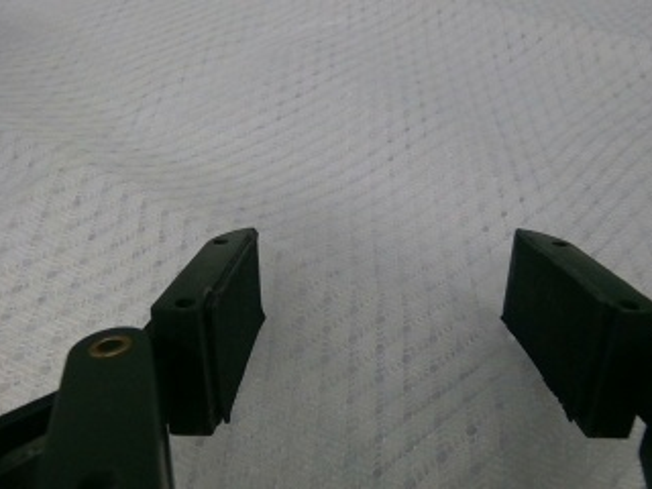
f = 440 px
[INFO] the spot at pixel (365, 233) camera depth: 13.4 cm.
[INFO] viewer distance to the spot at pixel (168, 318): 6.9 cm.
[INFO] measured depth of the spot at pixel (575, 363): 7.1 cm.
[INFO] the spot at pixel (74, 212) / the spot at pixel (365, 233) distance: 9.1 cm.
